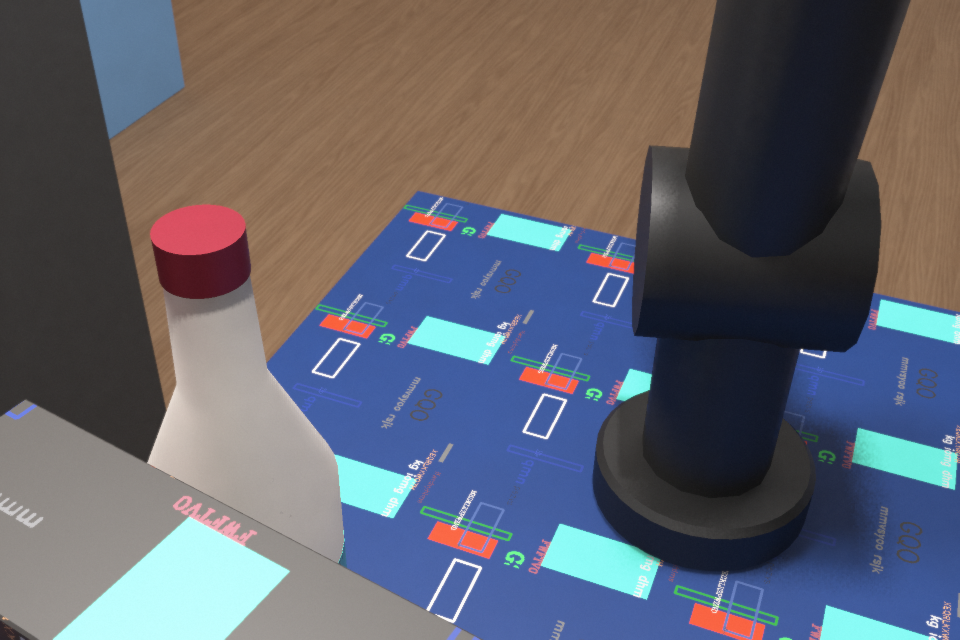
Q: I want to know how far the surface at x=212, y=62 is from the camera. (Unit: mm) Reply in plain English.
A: I'd say 2629 mm.
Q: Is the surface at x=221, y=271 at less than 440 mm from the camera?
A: yes
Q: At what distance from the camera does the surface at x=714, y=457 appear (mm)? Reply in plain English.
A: I'd say 605 mm.
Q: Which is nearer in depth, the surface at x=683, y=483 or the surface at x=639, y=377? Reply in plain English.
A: That's the surface at x=683, y=483.
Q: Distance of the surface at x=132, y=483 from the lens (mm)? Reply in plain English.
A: Around 285 mm.
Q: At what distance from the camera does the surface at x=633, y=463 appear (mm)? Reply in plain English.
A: Somewhere near 645 mm.
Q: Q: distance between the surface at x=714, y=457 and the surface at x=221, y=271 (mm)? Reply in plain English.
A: Estimated: 347 mm.
